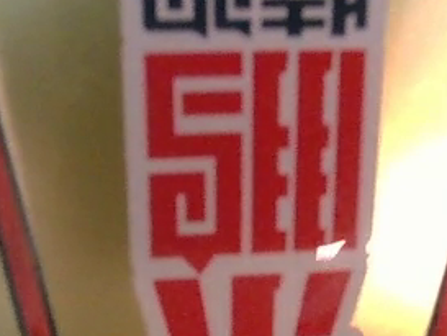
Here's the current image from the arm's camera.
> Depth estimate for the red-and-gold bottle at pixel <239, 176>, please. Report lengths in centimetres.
4.8 centimetres
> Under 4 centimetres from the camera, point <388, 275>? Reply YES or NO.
NO
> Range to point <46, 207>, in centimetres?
4.8 centimetres
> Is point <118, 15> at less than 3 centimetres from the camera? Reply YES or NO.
NO
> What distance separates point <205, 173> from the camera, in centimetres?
4.8 centimetres
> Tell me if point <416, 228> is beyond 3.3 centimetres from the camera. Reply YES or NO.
YES
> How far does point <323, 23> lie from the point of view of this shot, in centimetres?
4.7 centimetres
